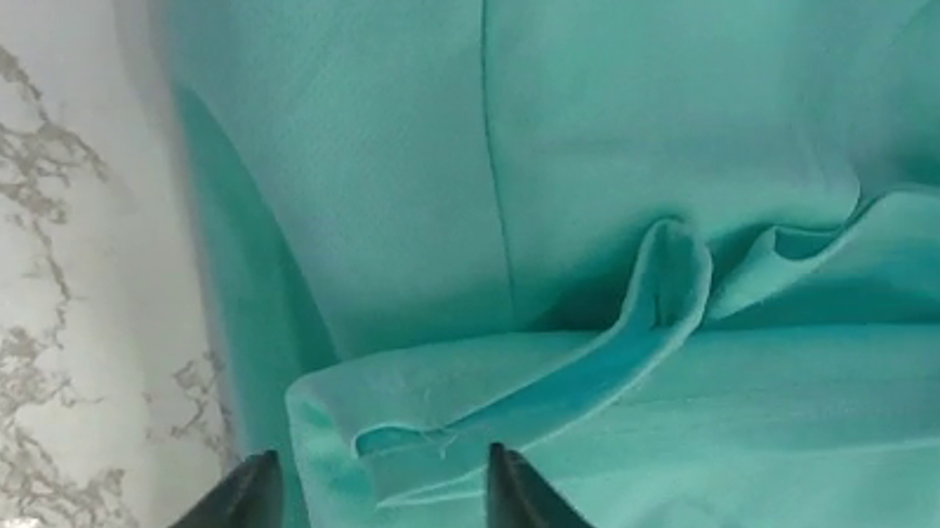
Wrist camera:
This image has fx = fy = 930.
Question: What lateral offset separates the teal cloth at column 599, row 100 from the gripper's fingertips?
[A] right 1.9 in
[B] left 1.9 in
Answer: A

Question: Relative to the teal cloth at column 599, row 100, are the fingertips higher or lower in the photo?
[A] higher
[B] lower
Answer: B

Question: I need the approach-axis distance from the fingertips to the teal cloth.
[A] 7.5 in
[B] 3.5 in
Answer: B

